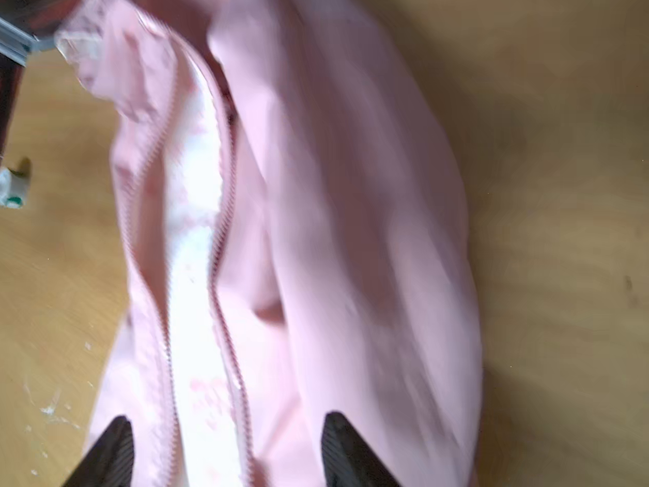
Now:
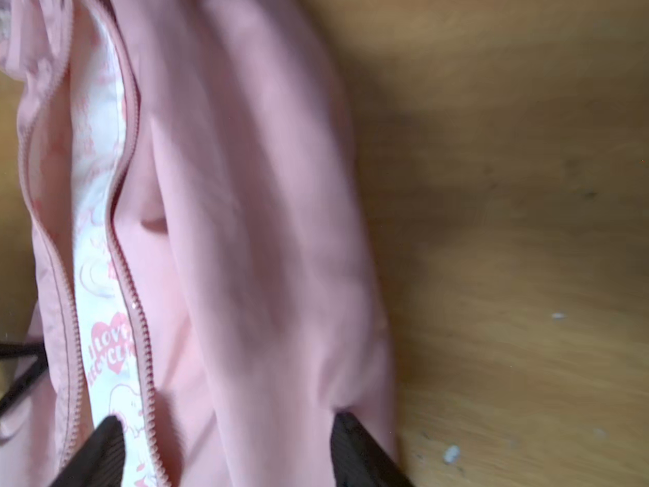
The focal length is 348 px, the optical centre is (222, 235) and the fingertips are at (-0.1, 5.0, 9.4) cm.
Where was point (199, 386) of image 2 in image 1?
[302, 467]
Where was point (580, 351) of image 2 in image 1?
out of view
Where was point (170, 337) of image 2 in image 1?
[272, 415]
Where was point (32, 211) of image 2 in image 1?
[130, 258]
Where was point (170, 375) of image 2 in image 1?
[269, 448]
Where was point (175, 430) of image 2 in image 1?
out of view
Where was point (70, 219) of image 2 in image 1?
[165, 267]
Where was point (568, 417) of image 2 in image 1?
out of view
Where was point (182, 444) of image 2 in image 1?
out of view
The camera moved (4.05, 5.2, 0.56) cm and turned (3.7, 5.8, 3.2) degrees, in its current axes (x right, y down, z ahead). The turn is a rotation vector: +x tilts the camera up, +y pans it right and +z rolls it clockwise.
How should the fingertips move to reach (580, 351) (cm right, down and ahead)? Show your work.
Match in image 1: out of view, so can't triangulate
Depth by eye ~ 14.4 cm
Right of the camera ~ 14.8 cm
Down from the camera ~ 4.5 cm
From the fingertips = (right, down, depth) - fingertips = (14.8, 4.5, 14.4) - (-0.1, 5.0, 9.4) = (14.9, -0.5, 5.0) cm
If I closed now, would that point be between the fingertips? no
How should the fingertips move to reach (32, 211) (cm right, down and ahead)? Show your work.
Match in image 1: (130, 258)
Lens distortion: small
With the camera's turn undone = (130, 258) rotated by (-3.7, -5.8, -3.2) degrees = (92, 288)
Shift in y = 288 - 211 = 77 px
Pixels from centre = 288 - 235 = 53 px
Depth = (focal length * move down - pixels from centre * move ahead) / shift = (348 * 5.2 - 53 * 0.56) / 77 = (1809.6 - 29.68) / 77 = 1779.92 / 77 = 23.1 cm
Right of the camera = (x - centre x) * depth / focal length = (32 - 222) * 23.1 / 348 = -12.6 cm
Down from the camera = (y - centre y) * depth / focal length = (211 - 235) * 23.1 / 348 = -1.6 cm
From the fingertips = (right, down, depth) - fingertips = (-12.6, -1.6, 23.1) - (-0.1, 5.0, 9.4) = (-12.5, -6.6, 13.7) cm
If I closed now, would that point be between the fingertips? no
